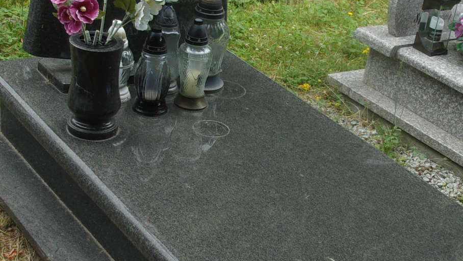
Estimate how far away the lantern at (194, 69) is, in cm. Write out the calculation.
Endpoints: (197, 17), (190, 110)
True size ≈ 27.1 cm
Size in the image = √((197 − 190)² + (110 − 17)²) = 93 px
Focal length ≈ 850 px
Distance from the camera = focal length × true size ÷ size in the image = 850 × 27.1 ÷ 93 = 247.7 cm
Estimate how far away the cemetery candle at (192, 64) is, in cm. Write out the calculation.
Endpoints: (197, 18), (189, 110)
True size ≈ 27.1 cm
Size in the image = √((197 − 189)² + (110 − 18)²) = 92 px
Distance from the camera = focal length × true size ÷ size in the image = 850 × 27.1 ÷ 92 = 250.4 cm
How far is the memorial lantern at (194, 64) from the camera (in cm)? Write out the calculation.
Endpoints: (197, 17), (190, 110)
True size ≈ 27.2 cm
Size in the image = √((197 − 190)² + (110 − 17)²) = 93 px
Distance from the camera = focal length × true size ÷ size in the image = 850 × 27.2 ÷ 93 = 248.6 cm
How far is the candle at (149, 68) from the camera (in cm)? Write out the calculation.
Endpoints: (153, 30), (151, 116)
True size ≈ 24.7 cm
Size in the image = √((153 − 151)² + (116 − 30)²) = 86 px
Distance from the camera = focal length × true size ÷ size in the image = 850 × 24.7 ÷ 86 = 244.1 cm
